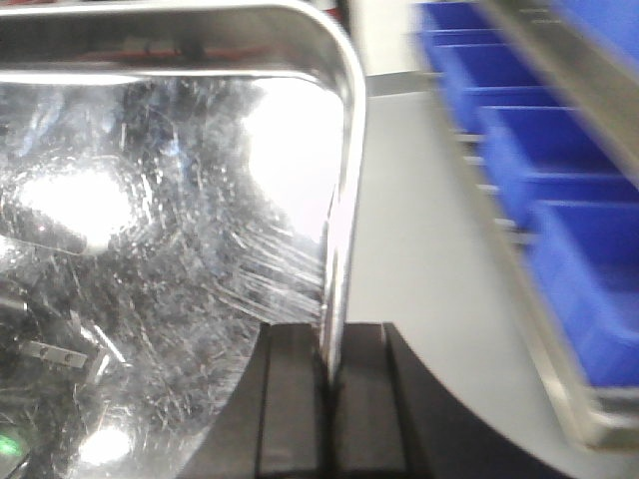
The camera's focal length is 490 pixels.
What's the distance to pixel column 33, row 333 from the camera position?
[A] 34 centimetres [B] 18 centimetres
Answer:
B
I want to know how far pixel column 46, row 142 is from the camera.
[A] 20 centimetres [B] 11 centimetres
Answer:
A
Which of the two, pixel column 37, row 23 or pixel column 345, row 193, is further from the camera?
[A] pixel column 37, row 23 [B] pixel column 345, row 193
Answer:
A
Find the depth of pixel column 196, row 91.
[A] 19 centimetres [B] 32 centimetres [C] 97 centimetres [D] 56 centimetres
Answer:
A
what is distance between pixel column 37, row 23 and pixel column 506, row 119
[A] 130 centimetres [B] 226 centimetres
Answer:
A
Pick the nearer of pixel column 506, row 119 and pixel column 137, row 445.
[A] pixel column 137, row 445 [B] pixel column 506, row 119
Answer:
A
